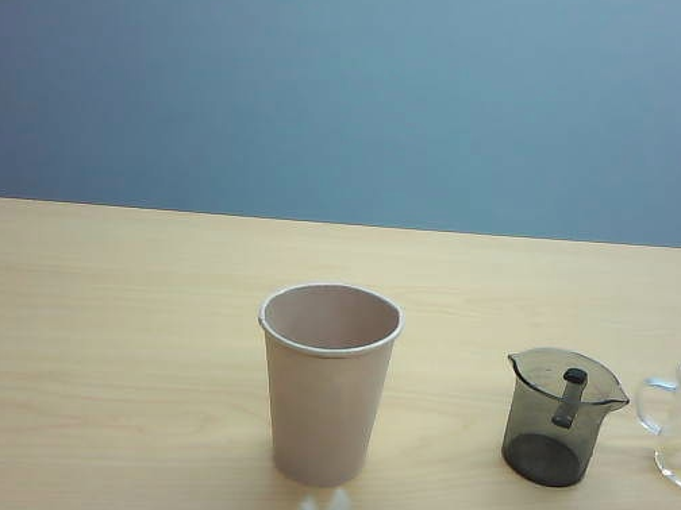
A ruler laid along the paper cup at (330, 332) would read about 4 inches.
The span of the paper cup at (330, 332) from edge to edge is 2 inches.
